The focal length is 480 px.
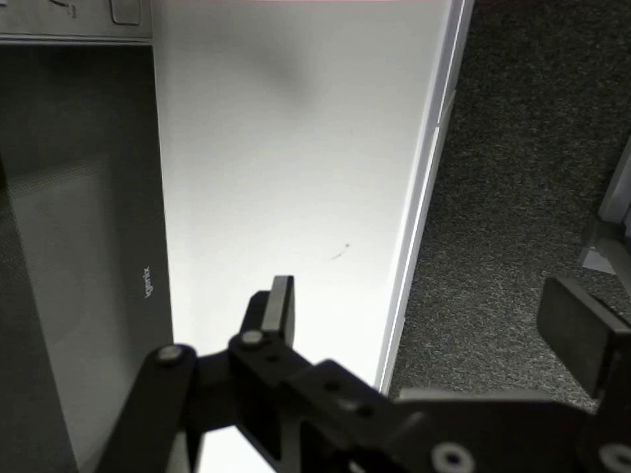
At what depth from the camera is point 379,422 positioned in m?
0.083

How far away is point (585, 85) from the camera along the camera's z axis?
1.004 metres

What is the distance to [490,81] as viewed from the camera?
3.453 ft

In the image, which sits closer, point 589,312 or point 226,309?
point 589,312

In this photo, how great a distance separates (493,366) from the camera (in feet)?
4.298

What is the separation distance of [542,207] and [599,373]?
1107 mm

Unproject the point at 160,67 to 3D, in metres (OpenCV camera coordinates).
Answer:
(-0.104, -0.114, 0.329)

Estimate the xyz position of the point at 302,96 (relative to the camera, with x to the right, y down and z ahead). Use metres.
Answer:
(-0.008, -0.089, 0.307)

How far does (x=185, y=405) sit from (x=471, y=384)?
1.395m

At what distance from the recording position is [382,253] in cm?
33.6

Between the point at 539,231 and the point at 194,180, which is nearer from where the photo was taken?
the point at 194,180

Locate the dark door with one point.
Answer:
(96, 263)

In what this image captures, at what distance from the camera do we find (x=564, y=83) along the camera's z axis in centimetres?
101.4

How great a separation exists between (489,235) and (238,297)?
94.0 cm

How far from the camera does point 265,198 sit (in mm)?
344

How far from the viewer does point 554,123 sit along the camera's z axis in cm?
105.0

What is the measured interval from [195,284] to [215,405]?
293 mm

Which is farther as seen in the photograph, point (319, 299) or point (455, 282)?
point (455, 282)
